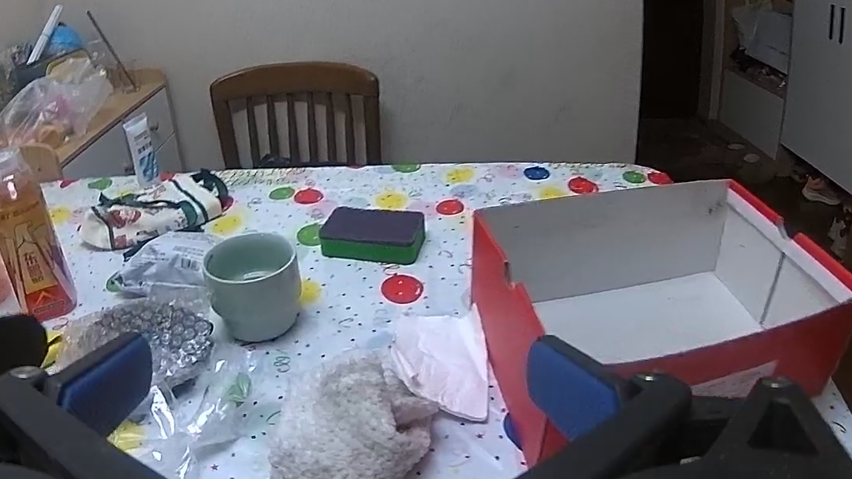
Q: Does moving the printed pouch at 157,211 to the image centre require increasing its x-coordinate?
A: yes
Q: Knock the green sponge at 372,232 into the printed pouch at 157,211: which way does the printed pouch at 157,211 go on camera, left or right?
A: left
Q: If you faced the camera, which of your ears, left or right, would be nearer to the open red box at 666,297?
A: left
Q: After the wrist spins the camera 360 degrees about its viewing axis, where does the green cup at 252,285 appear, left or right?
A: left
